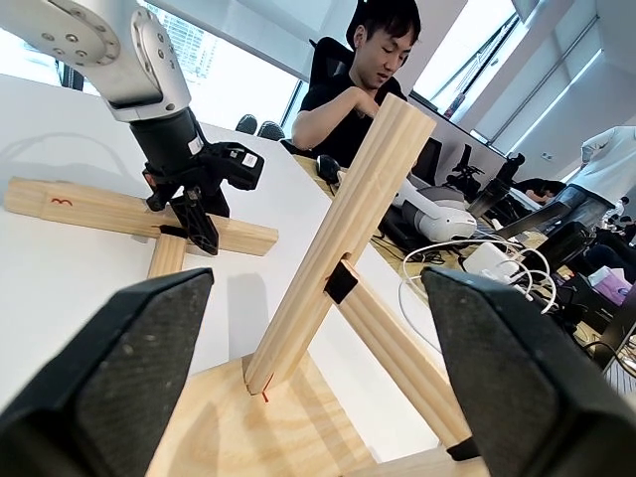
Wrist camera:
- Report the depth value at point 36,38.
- 18 centimetres from the camera.
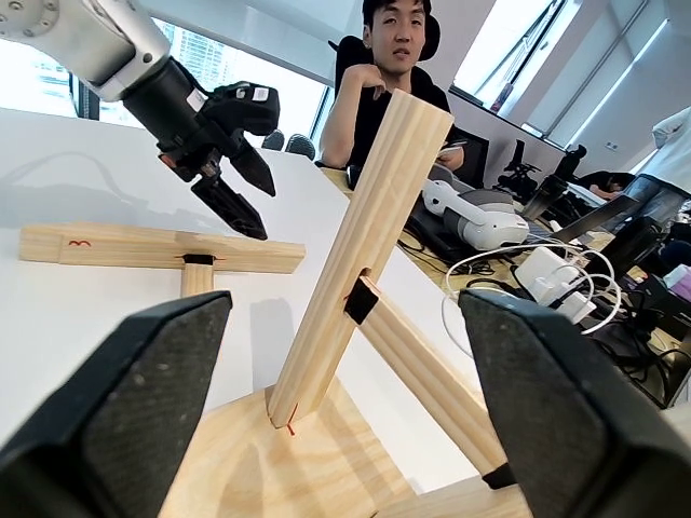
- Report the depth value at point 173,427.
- 7 centimetres from the camera.
